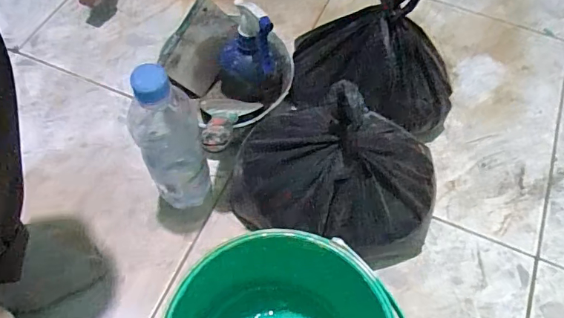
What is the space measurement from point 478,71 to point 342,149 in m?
0.365

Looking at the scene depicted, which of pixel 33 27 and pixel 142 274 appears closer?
pixel 142 274

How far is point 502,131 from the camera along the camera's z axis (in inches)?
25.79

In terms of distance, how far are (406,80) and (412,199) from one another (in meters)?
0.156

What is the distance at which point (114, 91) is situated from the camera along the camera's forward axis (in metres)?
0.680

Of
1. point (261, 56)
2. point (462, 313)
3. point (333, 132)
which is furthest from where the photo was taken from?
point (261, 56)

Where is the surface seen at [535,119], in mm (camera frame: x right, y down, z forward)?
(374, -59, 669)

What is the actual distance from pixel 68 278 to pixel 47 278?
0.022m

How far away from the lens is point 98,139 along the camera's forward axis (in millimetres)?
643

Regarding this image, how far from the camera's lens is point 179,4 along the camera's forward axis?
2.504 feet

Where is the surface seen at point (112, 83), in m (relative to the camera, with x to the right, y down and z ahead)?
(-0.256, -0.114, 0.685)

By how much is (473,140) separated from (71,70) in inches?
24.05

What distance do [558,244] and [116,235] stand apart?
1.837 ft

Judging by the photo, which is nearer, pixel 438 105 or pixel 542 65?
pixel 438 105

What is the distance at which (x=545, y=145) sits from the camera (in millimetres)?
646

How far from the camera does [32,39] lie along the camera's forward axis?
0.737 metres

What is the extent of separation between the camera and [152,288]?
55.0 cm

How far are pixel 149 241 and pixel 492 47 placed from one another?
608mm

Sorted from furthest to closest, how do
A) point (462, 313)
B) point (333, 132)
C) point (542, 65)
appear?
point (542, 65), point (462, 313), point (333, 132)

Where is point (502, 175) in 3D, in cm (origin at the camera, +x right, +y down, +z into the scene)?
(30.3, 2.3, 62.3)

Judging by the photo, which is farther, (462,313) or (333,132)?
(462,313)

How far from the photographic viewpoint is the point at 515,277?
55.5cm

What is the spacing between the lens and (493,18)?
0.774 meters
